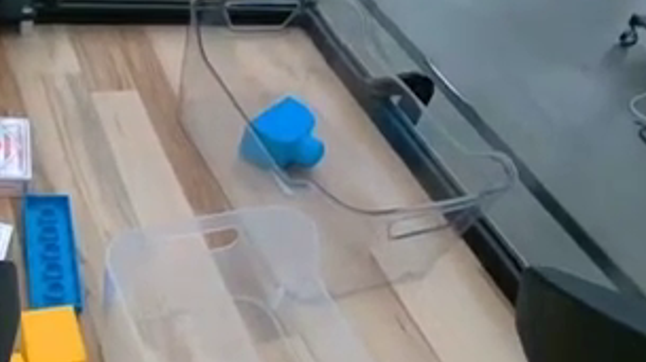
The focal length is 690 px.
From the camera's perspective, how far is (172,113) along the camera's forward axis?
60.1 centimetres

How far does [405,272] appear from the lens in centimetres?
53.9

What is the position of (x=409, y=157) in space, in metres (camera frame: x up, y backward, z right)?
(0.022, -0.667, 0.077)

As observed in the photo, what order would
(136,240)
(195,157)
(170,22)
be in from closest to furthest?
(136,240)
(195,157)
(170,22)

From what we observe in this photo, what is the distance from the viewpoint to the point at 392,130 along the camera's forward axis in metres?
0.68

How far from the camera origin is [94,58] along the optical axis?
0.62 m

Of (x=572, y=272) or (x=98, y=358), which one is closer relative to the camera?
(x=98, y=358)

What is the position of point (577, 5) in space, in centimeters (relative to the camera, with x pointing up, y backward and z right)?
(87.9, -368.7, 124.2)

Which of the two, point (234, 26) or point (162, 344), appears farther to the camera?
point (234, 26)

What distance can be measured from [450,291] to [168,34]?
368 mm

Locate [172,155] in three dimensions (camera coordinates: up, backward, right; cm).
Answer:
(2.1, -56.1, -12.5)

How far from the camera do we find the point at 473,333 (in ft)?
1.78

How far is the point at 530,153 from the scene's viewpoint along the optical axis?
99.51 inches

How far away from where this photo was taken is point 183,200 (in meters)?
0.53

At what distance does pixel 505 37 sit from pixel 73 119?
283.5 cm

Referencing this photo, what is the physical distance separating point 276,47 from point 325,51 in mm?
53

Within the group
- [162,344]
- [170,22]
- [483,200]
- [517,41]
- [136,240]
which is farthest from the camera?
[517,41]

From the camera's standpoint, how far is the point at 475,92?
271.3 cm

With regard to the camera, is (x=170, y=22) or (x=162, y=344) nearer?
(x=162, y=344)

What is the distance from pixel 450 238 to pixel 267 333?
6.43 inches

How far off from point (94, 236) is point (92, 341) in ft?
0.29

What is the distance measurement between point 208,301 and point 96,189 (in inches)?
4.91

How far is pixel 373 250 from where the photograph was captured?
490mm
